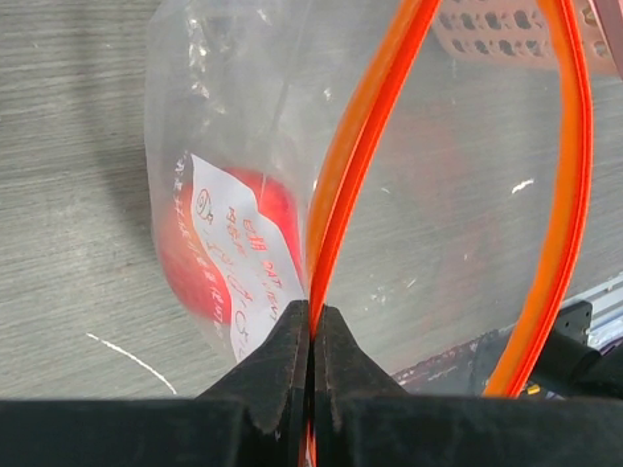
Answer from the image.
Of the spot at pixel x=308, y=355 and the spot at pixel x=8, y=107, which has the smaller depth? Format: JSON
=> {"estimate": "spot at pixel x=308, y=355"}
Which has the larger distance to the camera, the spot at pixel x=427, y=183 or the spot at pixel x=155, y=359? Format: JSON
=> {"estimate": "spot at pixel x=427, y=183"}
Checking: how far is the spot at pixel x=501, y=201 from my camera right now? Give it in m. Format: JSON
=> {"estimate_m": 0.497}
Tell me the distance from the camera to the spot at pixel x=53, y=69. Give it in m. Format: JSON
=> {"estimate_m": 0.277}
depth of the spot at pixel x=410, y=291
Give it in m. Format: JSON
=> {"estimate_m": 0.462}
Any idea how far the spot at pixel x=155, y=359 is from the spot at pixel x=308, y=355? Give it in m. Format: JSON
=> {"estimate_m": 0.266}
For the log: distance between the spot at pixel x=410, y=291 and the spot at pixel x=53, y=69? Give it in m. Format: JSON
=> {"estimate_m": 0.322}
